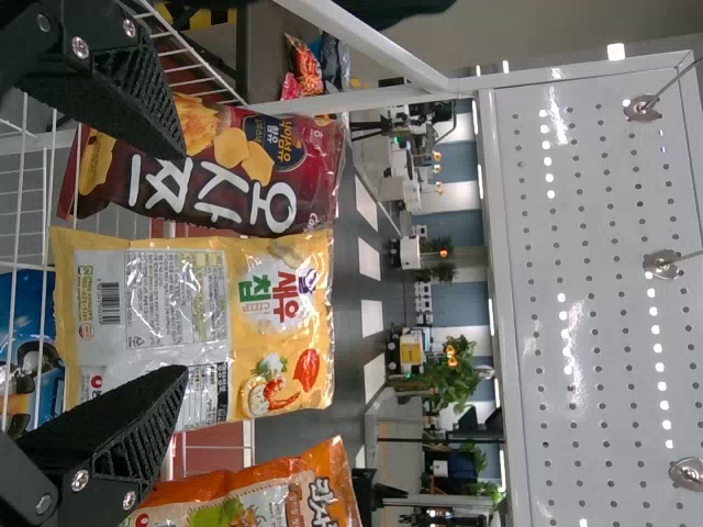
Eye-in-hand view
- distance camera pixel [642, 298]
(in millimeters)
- 374 millimeters
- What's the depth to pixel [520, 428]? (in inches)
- 15.1 inches
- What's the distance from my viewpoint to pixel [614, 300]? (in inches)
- 14.9 inches
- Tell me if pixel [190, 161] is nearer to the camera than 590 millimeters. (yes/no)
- yes
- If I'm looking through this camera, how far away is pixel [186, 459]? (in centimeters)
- 45.1 centimeters
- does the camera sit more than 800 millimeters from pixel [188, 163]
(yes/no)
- no
